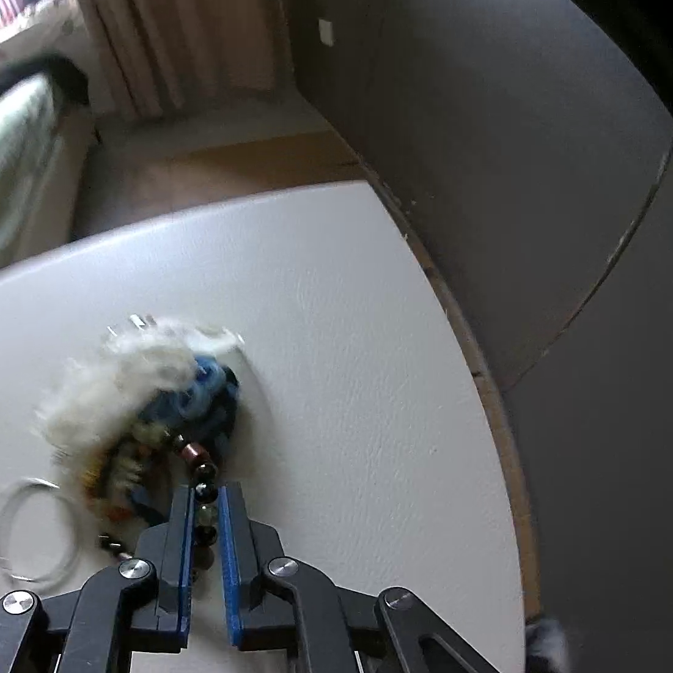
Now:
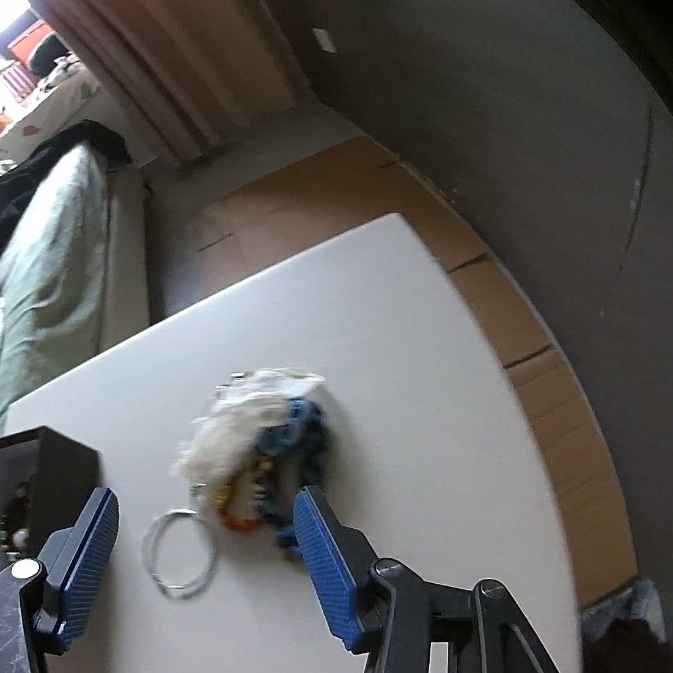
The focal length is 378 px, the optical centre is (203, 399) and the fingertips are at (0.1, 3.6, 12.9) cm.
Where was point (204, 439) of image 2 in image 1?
[78, 392]
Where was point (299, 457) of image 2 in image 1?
[197, 436]
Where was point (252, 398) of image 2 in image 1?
[148, 349]
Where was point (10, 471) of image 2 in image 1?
out of view
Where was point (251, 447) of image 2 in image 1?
[136, 413]
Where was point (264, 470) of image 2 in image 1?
[148, 447]
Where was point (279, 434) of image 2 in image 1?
[175, 402]
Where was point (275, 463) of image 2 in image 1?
[164, 438]
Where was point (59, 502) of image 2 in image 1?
out of view
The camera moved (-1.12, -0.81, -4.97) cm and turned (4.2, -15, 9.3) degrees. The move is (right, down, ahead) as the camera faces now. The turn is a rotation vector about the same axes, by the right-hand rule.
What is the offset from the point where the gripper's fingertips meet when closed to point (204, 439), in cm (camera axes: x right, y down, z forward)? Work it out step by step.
Same point in image 1: (78, 392)
Lens distortion: too large to triangulate
Depth by eye ≈ 20.6 cm
Right of the camera = (x − centre x) × depth ÷ focal length = (204 − 203) × 20.6 ÷ 378 = 0.1 cm
Down from the camera = (y − centre y) × depth ÷ focal length = (439 − 399) × 20.6 ÷ 378 = 2.2 cm
From the fingertips = (right, down, depth) − fingertips = (0.1, 2.2, 20.6) − (0.1, 3.6, 12.9) = (0.0, -1.4, 7.7) cm
Between the fingers? no
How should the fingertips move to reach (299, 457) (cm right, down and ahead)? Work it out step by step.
Same point in image 1: (197, 436)
Lens distortion: small
Without the rotation = (197, 436) rotated by (-4.2, 15, -9.3) degrees = (307, 458)
Parallax in x = 307 − 299 = 8 px, too small to triangulate
Depth by eye ≈ 19.5 cm
Right of the camera ≈ 5.1 cm
Down from the camera ≈ 3.1 cm
From the fingertips = (right, down, depth) − fingertips = (5.1, 3.1, 19.5) − (0.1, 3.6, 12.9) = (5.0, -0.5, 6.6) cm
Between the fingers? no
